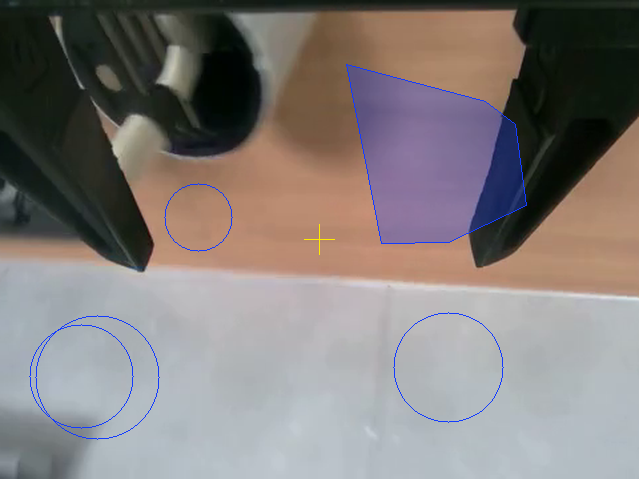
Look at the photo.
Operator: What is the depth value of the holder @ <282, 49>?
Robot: about 12.9 in
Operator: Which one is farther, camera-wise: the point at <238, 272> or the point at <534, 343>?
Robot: the point at <238, 272>
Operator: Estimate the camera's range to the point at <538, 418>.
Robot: about 24.0 in
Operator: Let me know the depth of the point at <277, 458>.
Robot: about 25.1 in
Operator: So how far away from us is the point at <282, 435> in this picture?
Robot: about 25.9 in
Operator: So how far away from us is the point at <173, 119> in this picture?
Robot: about 13.5 in
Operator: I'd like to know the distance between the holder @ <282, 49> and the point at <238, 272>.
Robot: about 24.1 in
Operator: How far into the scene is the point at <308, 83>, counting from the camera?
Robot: about 20.3 in
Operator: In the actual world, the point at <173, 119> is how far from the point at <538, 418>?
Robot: about 24.4 in
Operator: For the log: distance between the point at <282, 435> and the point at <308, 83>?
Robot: about 19.9 in
